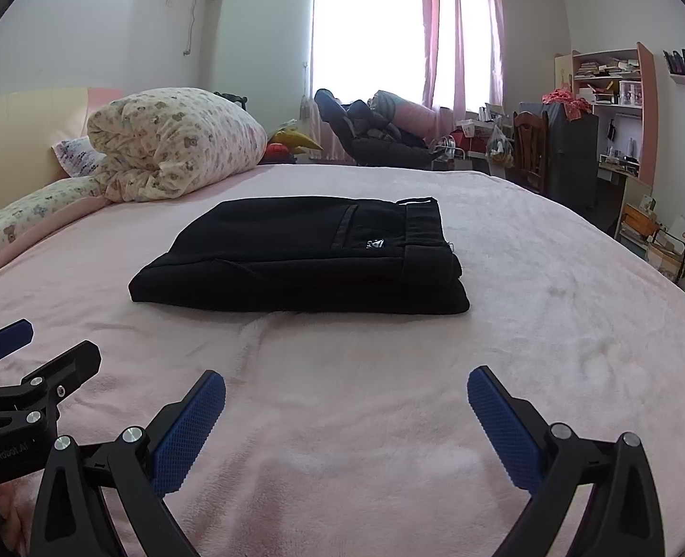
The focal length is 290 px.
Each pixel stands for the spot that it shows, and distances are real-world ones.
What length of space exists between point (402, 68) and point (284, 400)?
256.9 cm

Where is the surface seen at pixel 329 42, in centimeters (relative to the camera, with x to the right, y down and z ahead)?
(-12.4, -199.2, 189.9)

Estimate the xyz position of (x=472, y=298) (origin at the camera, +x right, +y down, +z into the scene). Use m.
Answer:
(0.130, 0.019, 0.275)

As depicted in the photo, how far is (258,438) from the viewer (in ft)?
0.437

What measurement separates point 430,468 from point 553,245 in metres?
0.498

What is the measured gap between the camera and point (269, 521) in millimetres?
92

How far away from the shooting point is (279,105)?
219.4cm

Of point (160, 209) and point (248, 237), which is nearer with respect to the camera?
point (248, 237)

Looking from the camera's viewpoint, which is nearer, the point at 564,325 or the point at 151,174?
the point at 564,325

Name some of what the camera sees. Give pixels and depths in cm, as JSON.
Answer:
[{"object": "pants", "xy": [310, 262], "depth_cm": 23.8}]

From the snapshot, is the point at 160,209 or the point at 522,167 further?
the point at 522,167

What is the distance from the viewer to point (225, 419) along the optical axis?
0.142 m

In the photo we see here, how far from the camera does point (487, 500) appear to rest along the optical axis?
0.096m

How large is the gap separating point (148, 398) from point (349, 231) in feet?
0.827

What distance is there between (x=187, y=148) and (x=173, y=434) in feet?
2.672

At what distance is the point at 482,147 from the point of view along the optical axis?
6.224 ft

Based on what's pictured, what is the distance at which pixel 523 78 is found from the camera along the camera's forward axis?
74.81 inches

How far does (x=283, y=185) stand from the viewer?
83.2 centimetres
